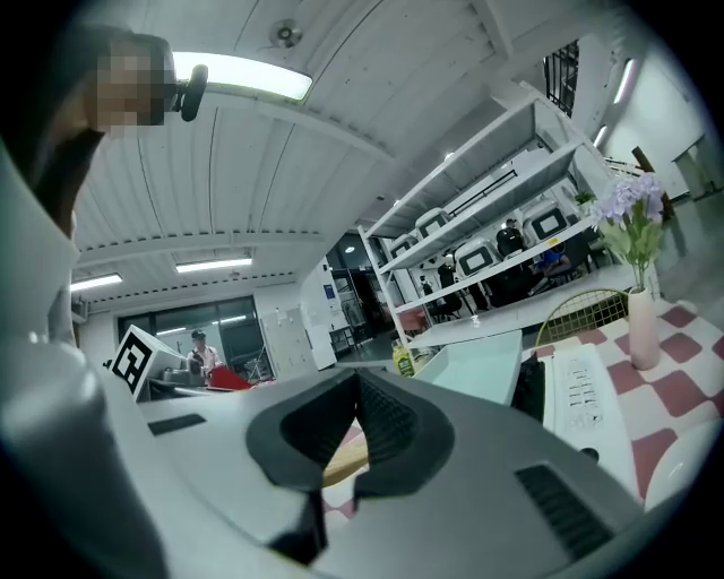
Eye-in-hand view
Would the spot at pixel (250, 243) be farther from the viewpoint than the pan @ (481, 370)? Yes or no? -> yes
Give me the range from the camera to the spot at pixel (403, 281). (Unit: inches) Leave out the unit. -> 270.2
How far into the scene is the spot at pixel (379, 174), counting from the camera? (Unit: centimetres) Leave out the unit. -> 215.8
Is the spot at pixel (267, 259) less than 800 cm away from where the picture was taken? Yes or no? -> yes
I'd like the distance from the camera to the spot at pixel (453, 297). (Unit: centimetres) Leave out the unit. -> 272.3
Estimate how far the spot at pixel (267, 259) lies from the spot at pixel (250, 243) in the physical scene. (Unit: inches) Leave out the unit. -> 41.3
